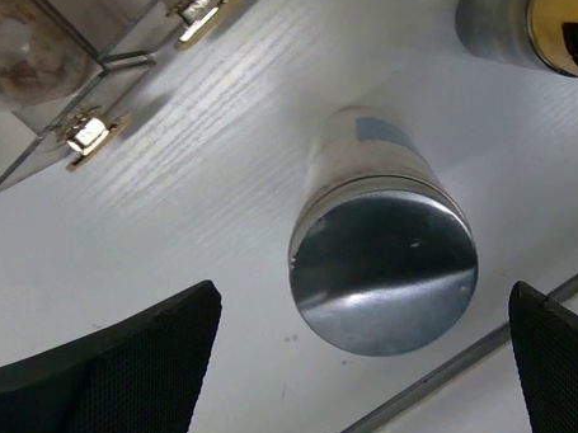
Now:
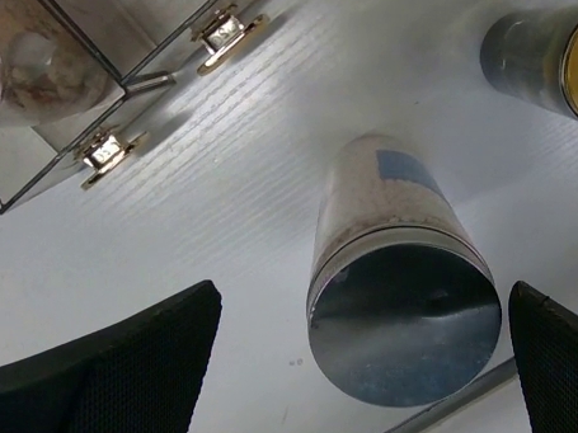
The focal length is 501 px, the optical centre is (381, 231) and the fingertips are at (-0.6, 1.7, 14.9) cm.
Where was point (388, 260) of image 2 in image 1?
[365, 210]
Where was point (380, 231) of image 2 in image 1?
[354, 182]
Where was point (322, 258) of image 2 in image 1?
[301, 213]
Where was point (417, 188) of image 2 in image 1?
[394, 147]
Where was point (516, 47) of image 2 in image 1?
[486, 7]
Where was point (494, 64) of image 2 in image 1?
[468, 28]
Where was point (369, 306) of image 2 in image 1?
[347, 256]
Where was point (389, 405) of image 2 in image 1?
[374, 355]
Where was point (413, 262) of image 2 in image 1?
[389, 210]
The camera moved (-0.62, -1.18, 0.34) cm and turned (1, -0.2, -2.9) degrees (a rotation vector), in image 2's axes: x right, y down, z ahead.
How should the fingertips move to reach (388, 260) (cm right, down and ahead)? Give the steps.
Match in image 1: (365, 210)
Lens distortion: small
Without the rotation = (365, 210) rotated by (-1, 0.2, 2.9) degrees = (368, 218)
Shift in y = 218 - 260 = -42 px
Pixels from centre = 218 - 231 = -13 px
Depth = (focal length × move down - pixels from centre × move ahead) / shift = (501 × (-1.18) - (-13) × 0.34) / (-42) = (-591.18 - (-4.42)) / (-42) = -586.76 / (-42) = 14.0 cm
Right of the camera = (x - centre x) × depth / focal length = (388 - 381) × 14.0 / 501 = 0.2 cm
Down from the camera = (y - centre y) × depth / focal length = (260 - 231) × 14.0 / 501 = 0.8 cm
From the fingertips = (right, down, depth) - fingertips = (0.2, 0.8, 14.0) - (-0.6, 1.7, 14.9) = (0.8, -0.9, -0.9) cm
Is that point where the fingertips would close? maybe
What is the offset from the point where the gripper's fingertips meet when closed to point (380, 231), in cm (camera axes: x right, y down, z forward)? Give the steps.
Match in image 1: (354, 182)
Lens distortion: small
Without the rotation = (354, 182) rotated by (-1, 0.2, 2.9) degrees = (358, 190)
Shift in y = 190 - 231 = -41 px
Pixels from centre = 190 - 231 = -41 px
Depth = (focal length × move down - pixels from centre × move ahead) / shift = (501 × (-1.18) - (-41) × 0.34) / (-41) = (-591.18 - (-13.94)) / (-41) = -577.24 / (-41) = 14.1 cm
Right of the camera = (x - centre x) × depth / focal length = (380 - 381) × 14.1 / 501 = 0.0 cm
Down from the camera = (y - centre y) × depth / focal length = (231 - 231) × 14.1 / 501 = 0.0 cm
From the fingertips = (right, down, depth) - fingertips = (0.0, 0.0, 14.1) - (-0.6, 1.7, 14.9) = (0.6, -1.7, -0.8) cm
Is that point where the fingertips would close? maybe
